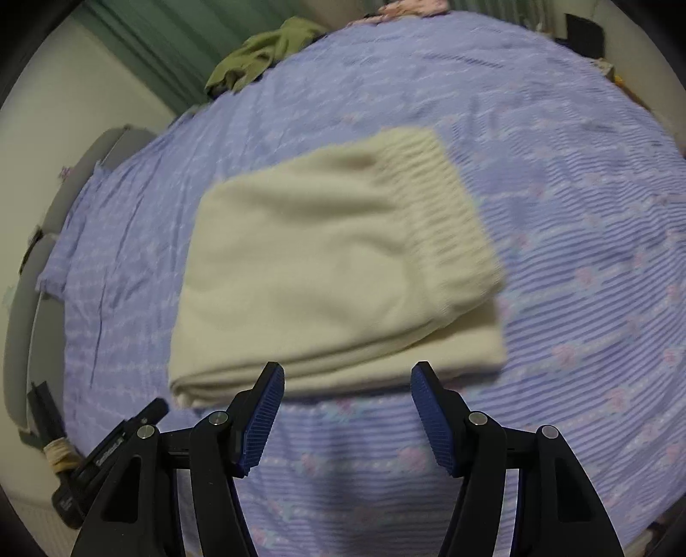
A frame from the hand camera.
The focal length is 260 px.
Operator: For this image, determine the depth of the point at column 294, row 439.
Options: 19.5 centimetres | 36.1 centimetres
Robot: 19.5 centimetres
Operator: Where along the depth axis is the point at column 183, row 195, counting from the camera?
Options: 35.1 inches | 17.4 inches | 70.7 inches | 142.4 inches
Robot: 17.4 inches
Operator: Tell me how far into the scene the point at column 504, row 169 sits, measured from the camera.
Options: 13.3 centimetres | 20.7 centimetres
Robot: 20.7 centimetres
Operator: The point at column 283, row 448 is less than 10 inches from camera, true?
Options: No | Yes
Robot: Yes
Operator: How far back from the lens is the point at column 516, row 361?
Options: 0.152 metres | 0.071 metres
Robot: 0.152 metres
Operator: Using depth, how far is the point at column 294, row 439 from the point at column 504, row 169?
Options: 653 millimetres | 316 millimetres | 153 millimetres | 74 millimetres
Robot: 316 millimetres
